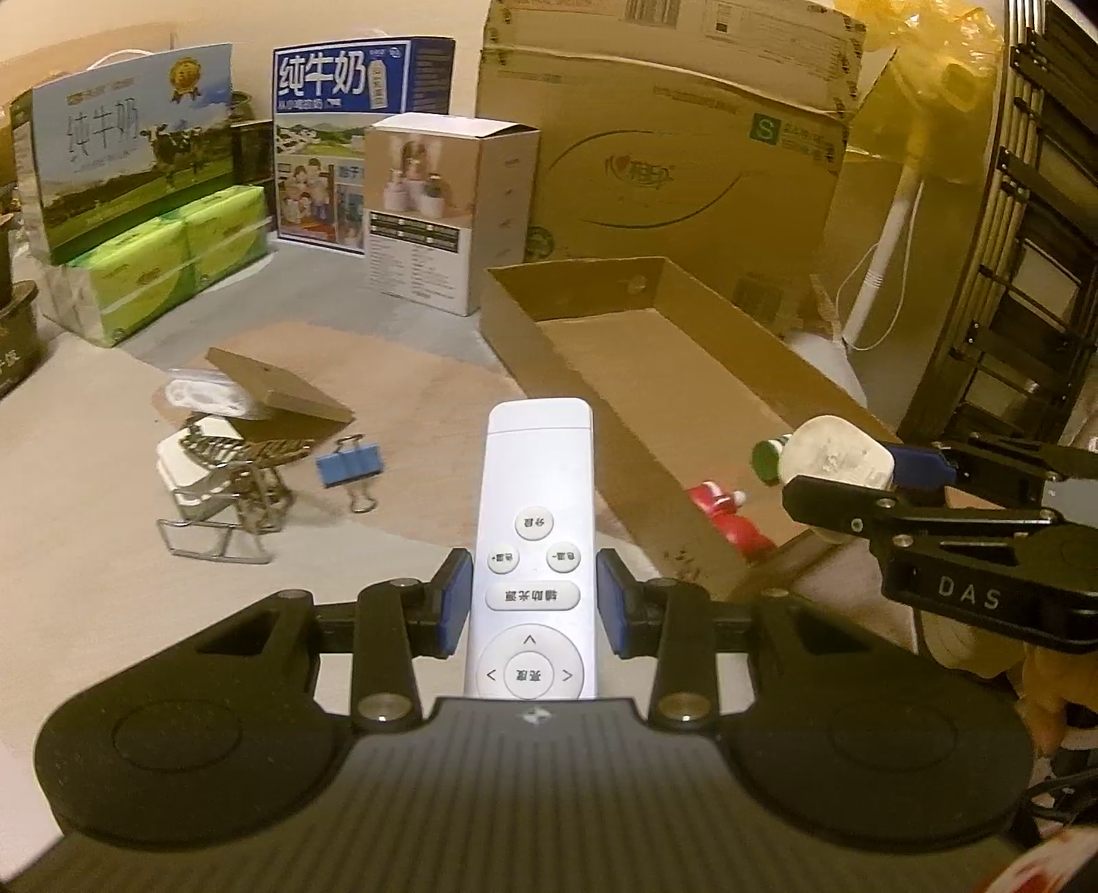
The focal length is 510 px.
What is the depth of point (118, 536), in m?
0.245
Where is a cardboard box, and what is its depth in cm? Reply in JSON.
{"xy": [447, 184], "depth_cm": 41.8}
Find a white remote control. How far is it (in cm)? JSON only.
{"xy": [532, 615], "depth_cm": 13.7}
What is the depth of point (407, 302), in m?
0.505
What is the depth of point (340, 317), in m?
0.471
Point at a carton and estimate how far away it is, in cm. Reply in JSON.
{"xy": [329, 91], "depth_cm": 46.6}
